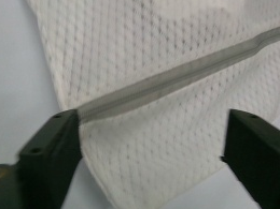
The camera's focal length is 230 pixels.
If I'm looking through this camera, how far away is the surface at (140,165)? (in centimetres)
14.9 centimetres
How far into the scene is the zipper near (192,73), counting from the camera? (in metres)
0.182 metres
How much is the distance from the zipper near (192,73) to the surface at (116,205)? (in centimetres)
11.0 centimetres
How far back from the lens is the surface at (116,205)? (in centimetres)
14.0 centimetres
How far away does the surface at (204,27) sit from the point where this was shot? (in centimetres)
19.3 centimetres
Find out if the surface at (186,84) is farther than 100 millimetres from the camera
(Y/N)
Y
